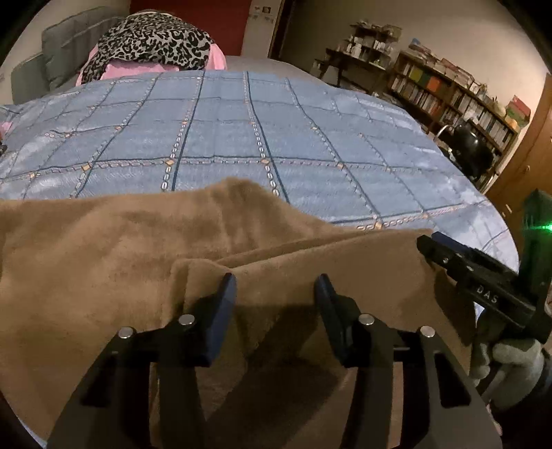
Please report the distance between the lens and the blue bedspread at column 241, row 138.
320 mm

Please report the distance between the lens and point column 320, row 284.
111 mm

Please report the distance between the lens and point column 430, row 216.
303 mm

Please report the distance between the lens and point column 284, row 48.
3461 mm

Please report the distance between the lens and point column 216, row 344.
71 mm

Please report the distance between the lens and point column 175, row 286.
117 mm

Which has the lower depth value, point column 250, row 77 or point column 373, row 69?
point column 250, row 77

